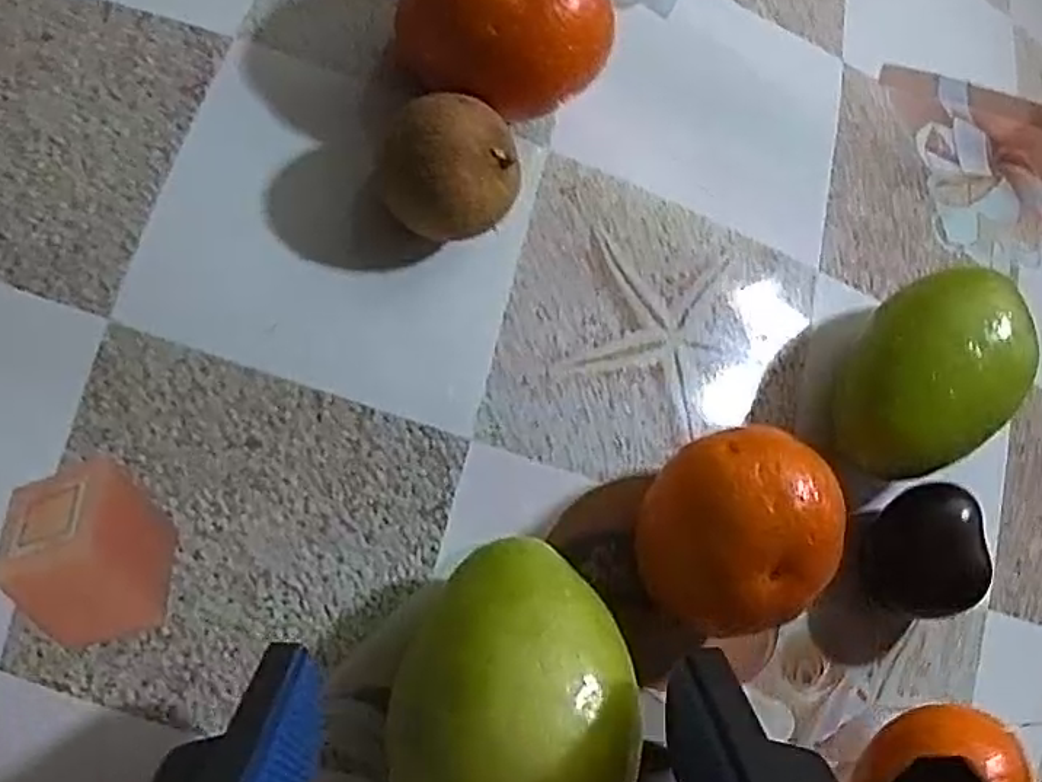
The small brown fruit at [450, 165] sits 14.2 centimetres from the camera.
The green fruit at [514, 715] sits 11.6 centimetres from the camera.
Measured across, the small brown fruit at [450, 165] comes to 2.5 centimetres.
